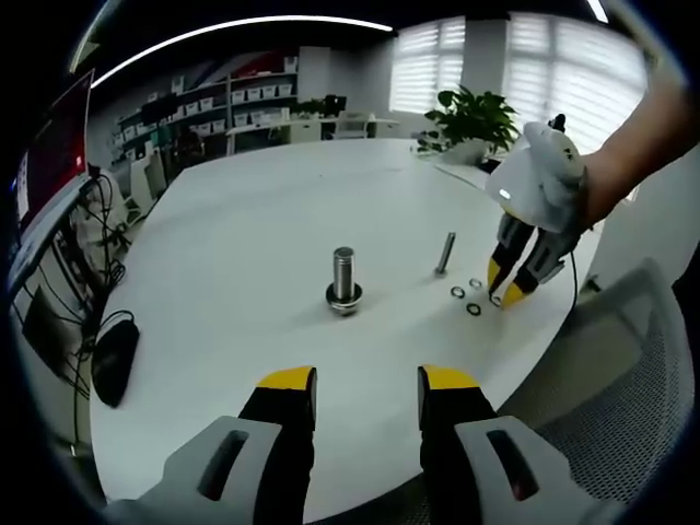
Could you tell me how far apart the spot at (263, 182) and the spot at (492, 384) really are? In m, please.
Roughly 0.621 m.
Could you tell me how far apart the spot at (490, 278) and the spot at (240, 400) really are? In m, please.
Roughly 0.292 m.
Could you tell me how far apart the spot at (293, 189) and the spot at (553, 243) really are? In m, please.
Roughly 0.492 m.
Quick sanity check: the spot at (333, 458) more than 0.051 m out from the camera? Answer yes or no.
Yes.
Does the spot at (240, 400) appear closer to the camera than the spot at (293, 189) in this picture? Answer yes or no.
Yes.
